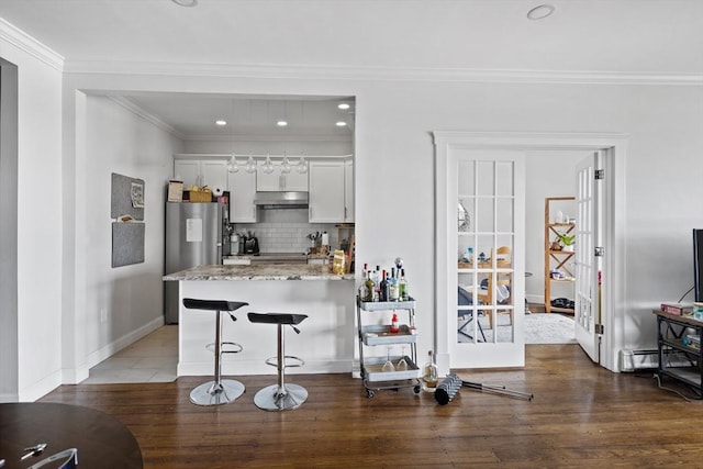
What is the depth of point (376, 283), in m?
3.328
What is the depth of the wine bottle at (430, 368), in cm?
317.6
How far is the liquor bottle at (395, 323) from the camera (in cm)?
330.3
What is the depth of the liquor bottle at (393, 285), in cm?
322.3
